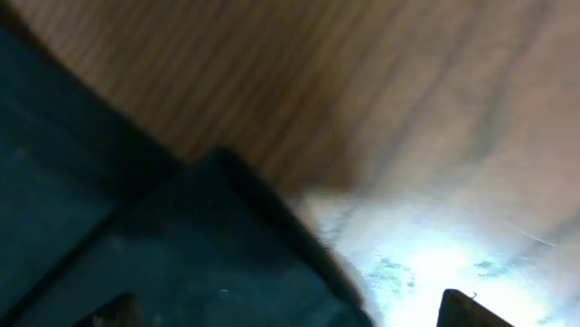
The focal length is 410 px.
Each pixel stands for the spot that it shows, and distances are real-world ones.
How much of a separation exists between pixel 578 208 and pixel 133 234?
5.76 inches

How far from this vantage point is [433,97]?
127 mm

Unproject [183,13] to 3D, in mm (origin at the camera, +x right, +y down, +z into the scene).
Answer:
(-33, -46, 126)

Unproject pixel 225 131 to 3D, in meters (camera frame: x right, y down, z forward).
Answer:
(-0.021, -0.010, 0.132)

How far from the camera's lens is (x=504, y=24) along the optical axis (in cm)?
12.2

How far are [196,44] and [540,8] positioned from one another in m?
0.103

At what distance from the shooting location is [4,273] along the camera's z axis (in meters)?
0.145

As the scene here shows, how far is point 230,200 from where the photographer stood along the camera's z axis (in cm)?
13.4

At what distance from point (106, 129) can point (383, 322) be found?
0.114m

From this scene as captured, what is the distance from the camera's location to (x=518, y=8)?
121 millimetres

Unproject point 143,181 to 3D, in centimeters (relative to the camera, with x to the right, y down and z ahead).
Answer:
(-4.9, 0.6, 13.6)

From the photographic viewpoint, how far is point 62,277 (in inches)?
5.65

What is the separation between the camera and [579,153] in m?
0.128

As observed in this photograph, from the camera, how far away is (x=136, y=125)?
0.436 ft

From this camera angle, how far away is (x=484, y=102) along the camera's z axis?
4.97 inches

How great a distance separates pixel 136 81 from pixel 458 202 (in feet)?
0.362

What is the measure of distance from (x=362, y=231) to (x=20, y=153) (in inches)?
4.65

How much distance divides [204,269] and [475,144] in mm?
98
